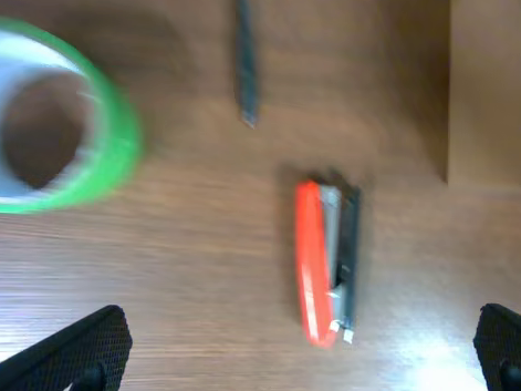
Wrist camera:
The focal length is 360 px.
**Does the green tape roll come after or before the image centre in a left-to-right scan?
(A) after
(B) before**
(B) before

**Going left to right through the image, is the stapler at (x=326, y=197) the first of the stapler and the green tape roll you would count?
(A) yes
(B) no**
(B) no

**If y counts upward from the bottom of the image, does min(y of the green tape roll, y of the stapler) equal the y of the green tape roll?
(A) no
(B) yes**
(A) no

